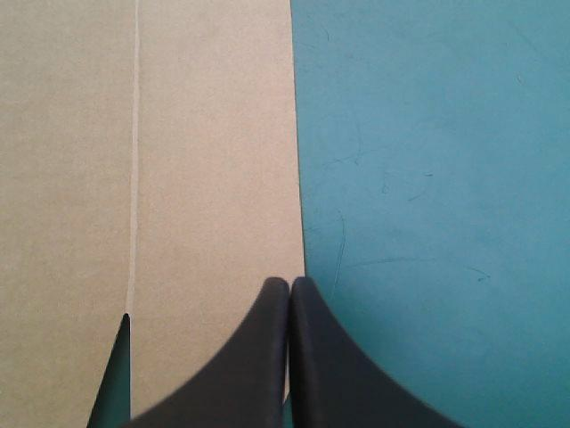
* **distance camera to the surface at <476, 253>:** 24.6 cm
* **depth at the surface at <331, 292>:** 24.8 cm
* **measured distance the surface at <437, 137> to the surface at <42, 105>:** 24.5 cm
* **depth to the surface at <59, 229>:** 26.5 cm
* **sensor-to-surface at <421, 181> distance:** 25.6 cm
* **viewer distance to the surface at <42, 105>:** 28.0 cm
* **depth of the surface at <526, 196>:** 25.0 cm
* **the surface at <437, 137> depth value:** 25.9 cm
